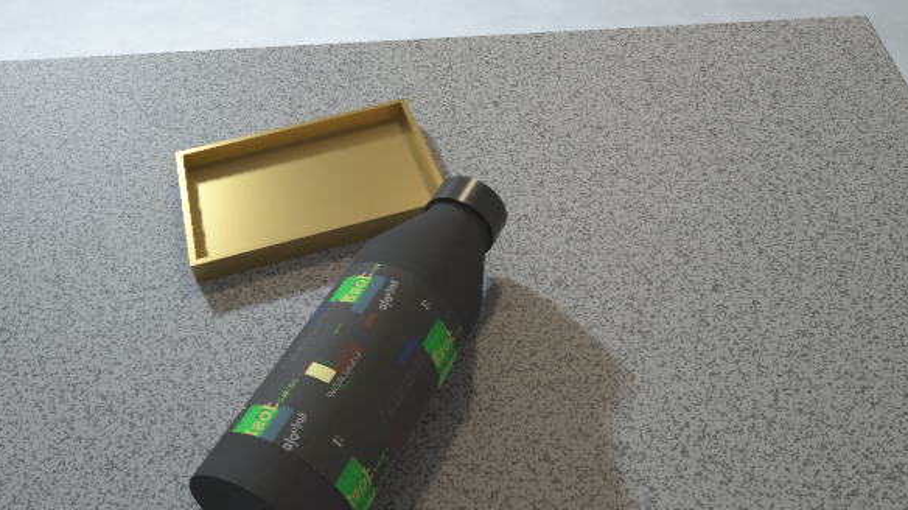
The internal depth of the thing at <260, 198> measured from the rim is 8 millimeters.
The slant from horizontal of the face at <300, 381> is 8°.
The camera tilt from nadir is 44°.
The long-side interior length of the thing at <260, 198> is 105 millimeters.
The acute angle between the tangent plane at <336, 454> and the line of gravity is 47°.
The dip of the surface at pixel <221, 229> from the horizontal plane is 0°.
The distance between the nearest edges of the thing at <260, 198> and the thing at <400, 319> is 14 millimeters.
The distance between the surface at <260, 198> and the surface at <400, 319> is 137 millimeters.
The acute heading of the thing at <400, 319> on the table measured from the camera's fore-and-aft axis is 30°.
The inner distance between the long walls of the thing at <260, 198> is 71 millimeters.
